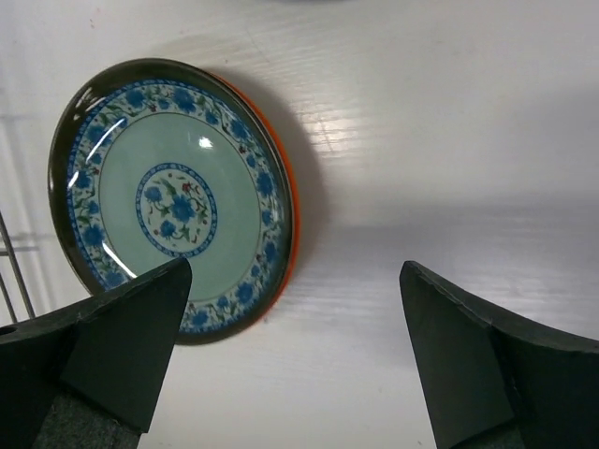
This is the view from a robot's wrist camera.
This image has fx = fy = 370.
Q: Robot self-check: advance 0.1 m in gripper direction; still short of the dish rack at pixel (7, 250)? Answer yes or no.
A: no
Q: What's the remaining forward stroke to the blue-patterned plate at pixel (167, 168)? Answer in a sentence.
A: Counting only the direction the gripper points, the blue-patterned plate is ahead of the jaw tips by 0.069 m.
Q: Determine the left-right offset of the blue-patterned plate from the fingertips. Answer in a sentence.
A: Measured left/right from the fingertips, the blue-patterned plate sits 0.072 m left.
Q: In this wrist-cam shot, is the dish rack right of the fingers? Answer yes or no.
A: no
